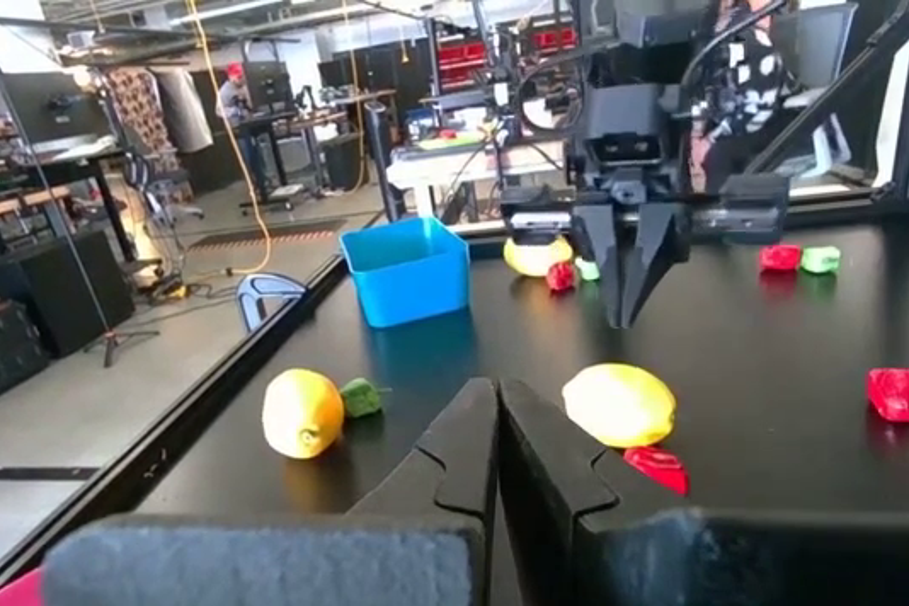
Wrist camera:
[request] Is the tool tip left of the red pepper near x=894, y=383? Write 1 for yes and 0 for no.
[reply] 1
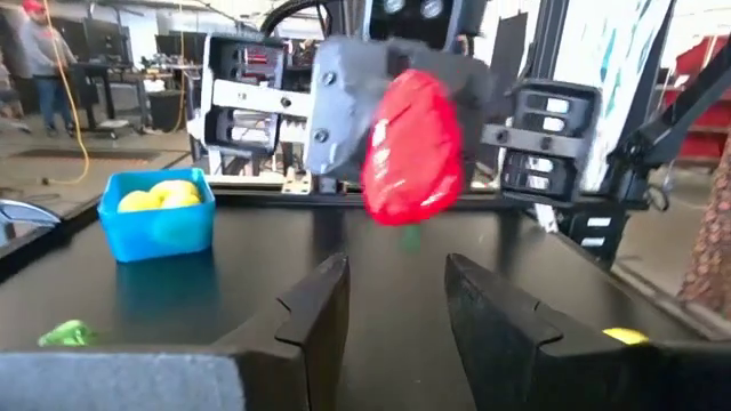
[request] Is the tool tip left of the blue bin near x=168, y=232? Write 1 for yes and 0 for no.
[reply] 0
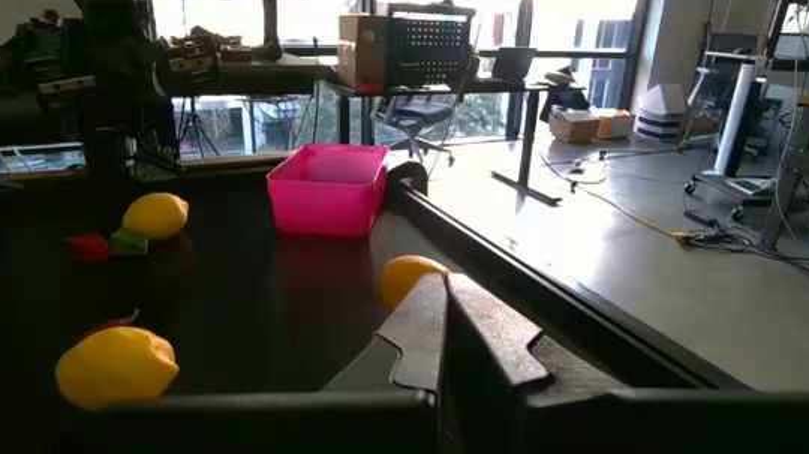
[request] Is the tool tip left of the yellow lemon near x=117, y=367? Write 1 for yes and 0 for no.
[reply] 0
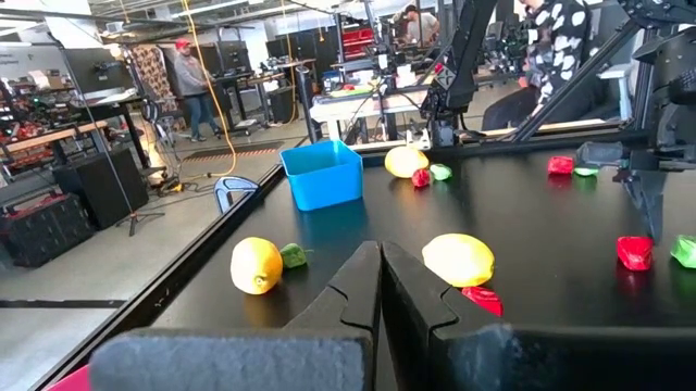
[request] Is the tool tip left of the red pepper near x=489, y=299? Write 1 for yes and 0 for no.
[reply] 1
